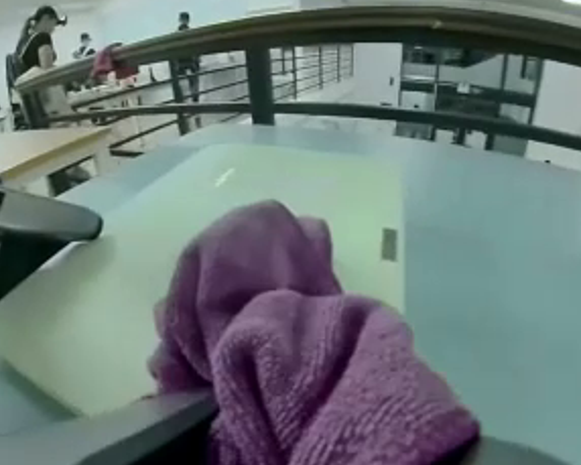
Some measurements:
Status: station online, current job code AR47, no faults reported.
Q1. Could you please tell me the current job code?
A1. The job code is AR47.

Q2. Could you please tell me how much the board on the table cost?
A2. I'm afraid the photo can't show how much the board cost.

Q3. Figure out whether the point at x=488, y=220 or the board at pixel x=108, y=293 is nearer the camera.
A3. Measured from the camera, the closer of the board at pixel x=108, y=293 and the point at x=488, y=220 is the board at pixel x=108, y=293.

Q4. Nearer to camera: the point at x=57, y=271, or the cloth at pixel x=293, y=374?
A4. Of the point at x=57, y=271 and the cloth at pixel x=293, y=374, the one in front from the camera's view is the cloth at pixel x=293, y=374.

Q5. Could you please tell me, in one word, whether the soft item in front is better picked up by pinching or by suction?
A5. Pinching

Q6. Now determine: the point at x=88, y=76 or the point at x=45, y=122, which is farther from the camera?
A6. Measured from the camera, the farther of the point at x=88, y=76 and the point at x=45, y=122 is the point at x=45, y=122.

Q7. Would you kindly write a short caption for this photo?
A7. A crumpled purple cloth in front of a pale green board on a light blue tabletop.

